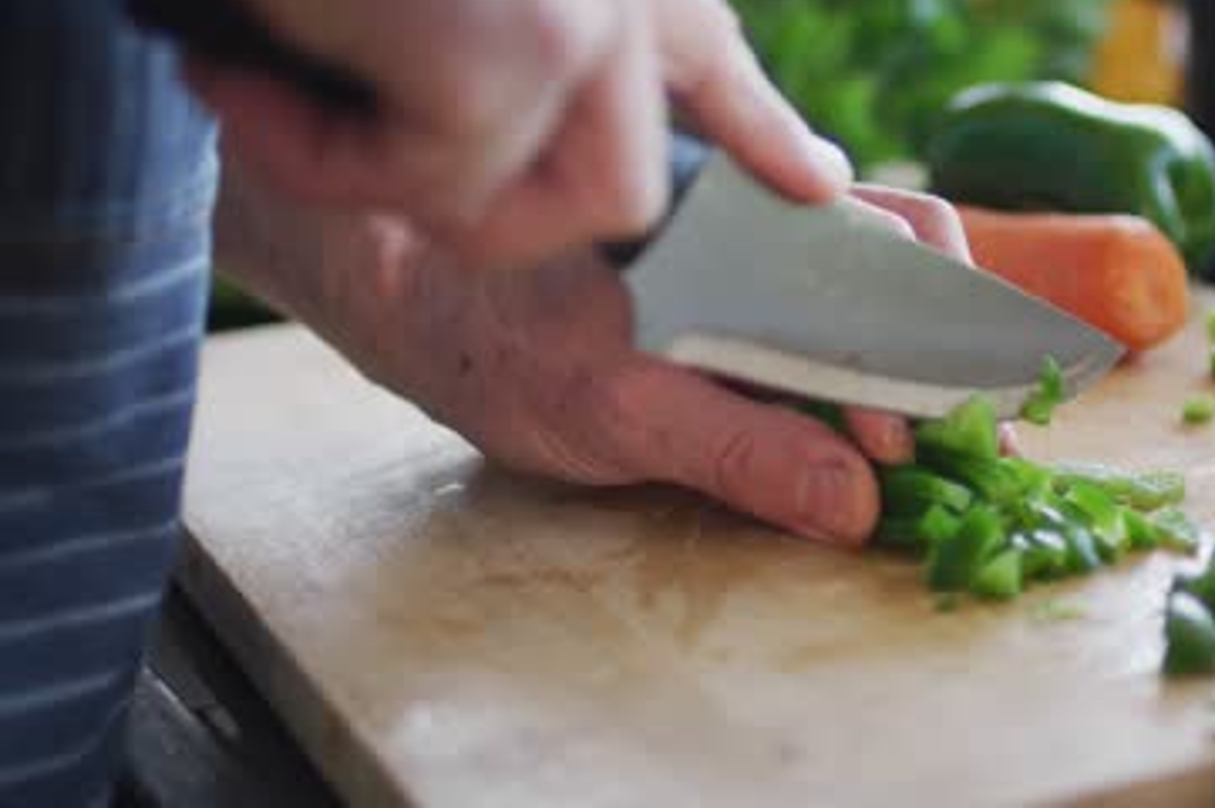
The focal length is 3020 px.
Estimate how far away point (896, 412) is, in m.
0.74
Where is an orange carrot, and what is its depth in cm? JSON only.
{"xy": [1088, 267], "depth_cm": 88.5}
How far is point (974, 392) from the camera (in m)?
0.76
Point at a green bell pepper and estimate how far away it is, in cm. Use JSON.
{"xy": [1082, 159], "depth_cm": 97.2}
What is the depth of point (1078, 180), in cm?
96.9
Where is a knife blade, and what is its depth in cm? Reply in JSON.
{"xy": [843, 308], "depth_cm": 72.6}
